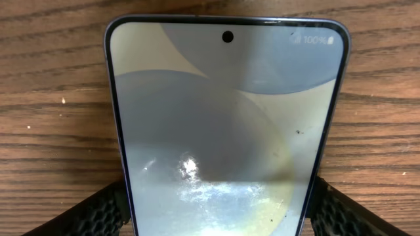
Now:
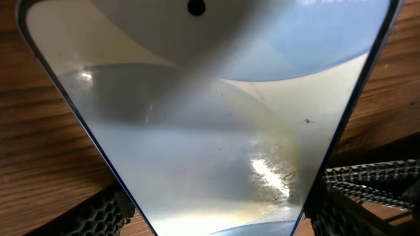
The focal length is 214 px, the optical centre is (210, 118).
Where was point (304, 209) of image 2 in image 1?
on the gripper
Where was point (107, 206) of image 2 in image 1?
on the gripper
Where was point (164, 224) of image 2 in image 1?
out of view
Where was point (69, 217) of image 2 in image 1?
on the gripper
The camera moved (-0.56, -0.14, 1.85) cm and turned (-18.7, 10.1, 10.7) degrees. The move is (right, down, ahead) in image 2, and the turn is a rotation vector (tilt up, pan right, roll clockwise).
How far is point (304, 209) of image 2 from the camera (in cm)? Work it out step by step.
Match in image 1: it moves with the camera, so can't triangulate
Depth ~ 9.3 cm
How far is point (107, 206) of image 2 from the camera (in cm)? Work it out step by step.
Match in image 1: it moves with the camera, so can't triangulate
Depth ~ 8.2 cm
